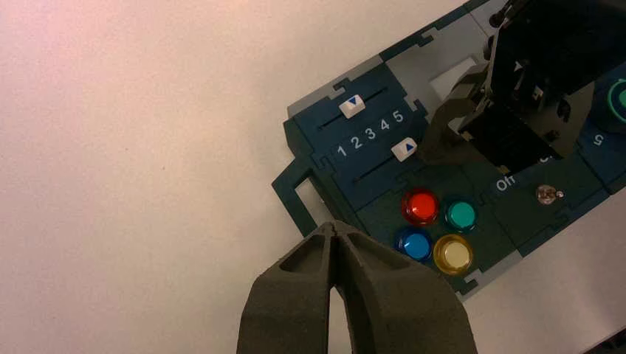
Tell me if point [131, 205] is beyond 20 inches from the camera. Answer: no
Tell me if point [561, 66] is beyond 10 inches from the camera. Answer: no
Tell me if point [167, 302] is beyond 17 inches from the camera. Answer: no
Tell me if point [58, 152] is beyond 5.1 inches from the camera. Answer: yes
